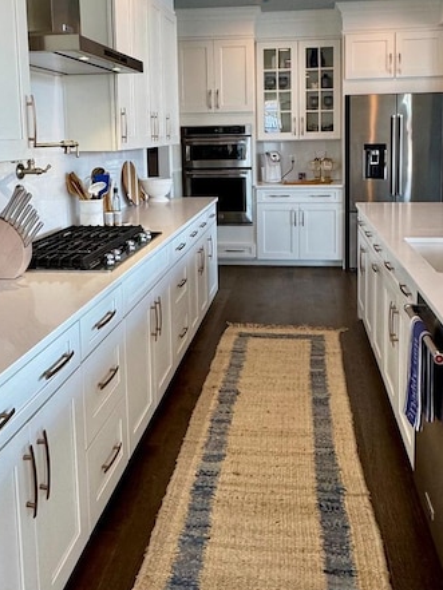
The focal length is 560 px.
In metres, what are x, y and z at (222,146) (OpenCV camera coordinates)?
(0.02, -1.54, 5.55)

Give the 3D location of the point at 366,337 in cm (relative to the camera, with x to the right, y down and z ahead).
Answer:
(97, 26, 382)

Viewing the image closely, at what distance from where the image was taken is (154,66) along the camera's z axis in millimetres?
3680

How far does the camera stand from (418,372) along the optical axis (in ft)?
6.00

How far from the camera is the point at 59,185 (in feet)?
9.65

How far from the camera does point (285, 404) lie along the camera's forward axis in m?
2.98

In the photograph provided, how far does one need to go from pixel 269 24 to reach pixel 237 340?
11.7ft

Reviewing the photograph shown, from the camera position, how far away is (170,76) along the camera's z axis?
416 centimetres

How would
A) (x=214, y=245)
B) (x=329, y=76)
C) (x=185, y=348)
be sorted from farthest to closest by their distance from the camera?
1. (x=329, y=76)
2. (x=214, y=245)
3. (x=185, y=348)

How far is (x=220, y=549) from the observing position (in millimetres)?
2048

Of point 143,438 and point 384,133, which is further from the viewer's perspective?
point 384,133

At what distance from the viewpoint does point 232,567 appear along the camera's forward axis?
77.4 inches

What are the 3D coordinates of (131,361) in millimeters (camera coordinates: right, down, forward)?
(-361, 252, 2336)

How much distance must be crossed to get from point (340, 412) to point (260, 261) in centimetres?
320

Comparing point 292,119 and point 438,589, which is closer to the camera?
point 438,589

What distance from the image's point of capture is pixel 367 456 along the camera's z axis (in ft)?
8.39

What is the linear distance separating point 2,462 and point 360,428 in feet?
6.08

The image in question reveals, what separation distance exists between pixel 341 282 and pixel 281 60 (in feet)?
7.94

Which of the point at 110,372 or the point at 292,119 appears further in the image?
the point at 292,119

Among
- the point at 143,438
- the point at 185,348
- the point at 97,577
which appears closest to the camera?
the point at 97,577

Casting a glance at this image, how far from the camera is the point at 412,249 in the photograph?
2463 millimetres

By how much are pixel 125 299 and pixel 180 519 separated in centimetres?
82

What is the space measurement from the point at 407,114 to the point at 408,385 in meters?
4.05
